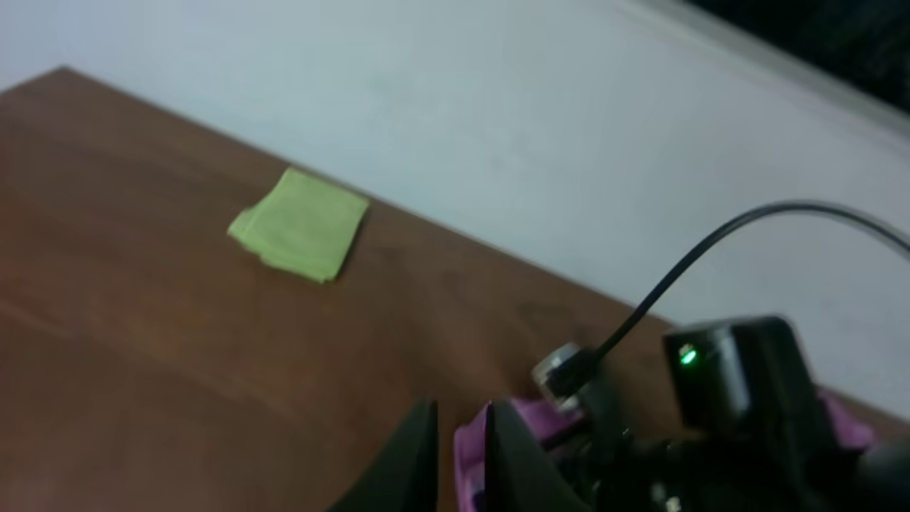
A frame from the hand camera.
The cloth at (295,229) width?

4.7 inches

